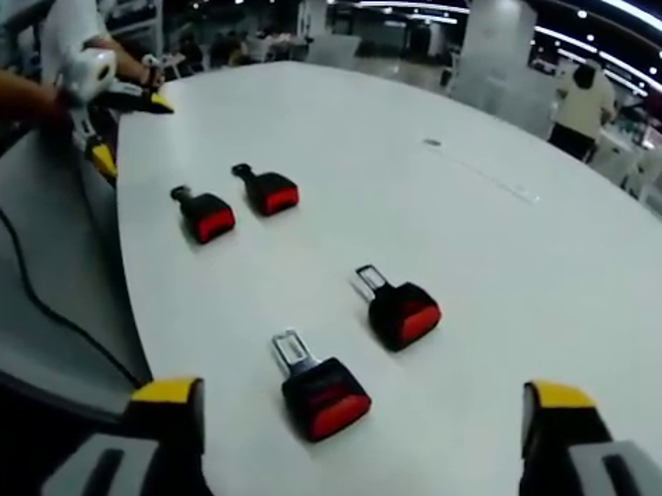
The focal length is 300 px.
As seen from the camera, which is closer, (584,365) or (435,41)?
(584,365)

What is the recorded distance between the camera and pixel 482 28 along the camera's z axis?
9.832ft

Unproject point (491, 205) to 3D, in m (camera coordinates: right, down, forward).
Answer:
(0.254, -0.070, 0.417)

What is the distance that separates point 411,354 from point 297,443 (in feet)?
0.386

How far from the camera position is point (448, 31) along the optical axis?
3740mm

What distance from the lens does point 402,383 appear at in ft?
0.679

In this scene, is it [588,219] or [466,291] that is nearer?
[466,291]

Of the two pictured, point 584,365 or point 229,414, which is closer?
point 229,414

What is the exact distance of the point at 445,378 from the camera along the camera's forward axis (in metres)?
0.210

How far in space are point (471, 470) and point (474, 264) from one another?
0.227 metres

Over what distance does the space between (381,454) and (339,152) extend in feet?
1.553

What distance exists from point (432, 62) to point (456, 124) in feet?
15.296

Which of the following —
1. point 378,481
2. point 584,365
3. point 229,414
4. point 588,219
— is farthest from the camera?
point 588,219

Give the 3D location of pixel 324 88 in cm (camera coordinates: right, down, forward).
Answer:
(-3.4, -58.5, 96.8)

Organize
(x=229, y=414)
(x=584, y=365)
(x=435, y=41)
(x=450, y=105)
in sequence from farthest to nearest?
(x=435, y=41) > (x=450, y=105) > (x=584, y=365) > (x=229, y=414)

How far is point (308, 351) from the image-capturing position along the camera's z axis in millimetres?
226

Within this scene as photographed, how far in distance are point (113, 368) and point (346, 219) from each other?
0.301m

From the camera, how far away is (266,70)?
1391mm

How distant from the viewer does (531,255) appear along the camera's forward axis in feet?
1.083

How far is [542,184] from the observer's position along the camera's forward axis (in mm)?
514

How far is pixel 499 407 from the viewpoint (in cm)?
18.6

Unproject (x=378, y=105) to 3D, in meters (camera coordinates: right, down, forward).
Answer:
(0.140, -0.443, 0.826)

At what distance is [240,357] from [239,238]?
0.147 m
